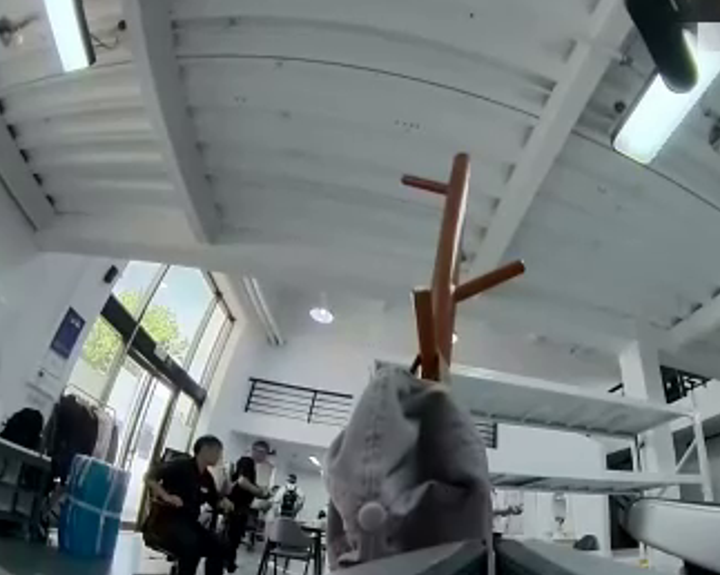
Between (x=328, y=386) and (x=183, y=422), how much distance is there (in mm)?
2654

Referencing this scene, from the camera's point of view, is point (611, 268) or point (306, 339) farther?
point (306, 339)

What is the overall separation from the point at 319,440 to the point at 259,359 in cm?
200.7

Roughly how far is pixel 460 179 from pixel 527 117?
1325 millimetres

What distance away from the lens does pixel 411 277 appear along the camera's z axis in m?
2.35

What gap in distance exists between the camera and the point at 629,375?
208.4cm

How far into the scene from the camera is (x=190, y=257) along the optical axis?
8.529ft

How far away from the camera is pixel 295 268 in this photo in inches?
95.31

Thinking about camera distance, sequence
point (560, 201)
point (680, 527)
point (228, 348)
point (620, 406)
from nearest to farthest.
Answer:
point (680, 527)
point (620, 406)
point (560, 201)
point (228, 348)

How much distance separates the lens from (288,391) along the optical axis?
6.62 metres

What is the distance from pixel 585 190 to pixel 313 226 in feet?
5.69

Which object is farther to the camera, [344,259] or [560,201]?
[344,259]

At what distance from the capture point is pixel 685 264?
1649 millimetres

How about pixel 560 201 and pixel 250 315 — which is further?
pixel 250 315

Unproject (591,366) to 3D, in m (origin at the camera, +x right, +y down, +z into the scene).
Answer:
(3.133, 0.991, 3.781)

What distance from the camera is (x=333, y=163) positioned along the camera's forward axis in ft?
6.67

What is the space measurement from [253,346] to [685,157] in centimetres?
713.8

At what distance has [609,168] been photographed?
4.838 ft

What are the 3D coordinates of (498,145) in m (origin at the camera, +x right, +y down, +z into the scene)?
(0.654, -0.761, 1.644)

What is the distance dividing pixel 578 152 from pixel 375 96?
1.04 m

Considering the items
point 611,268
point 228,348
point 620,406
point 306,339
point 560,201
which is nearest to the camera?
point 620,406

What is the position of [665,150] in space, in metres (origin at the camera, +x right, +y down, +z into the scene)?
(1.433, -0.818, 1.253)

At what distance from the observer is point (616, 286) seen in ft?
6.71
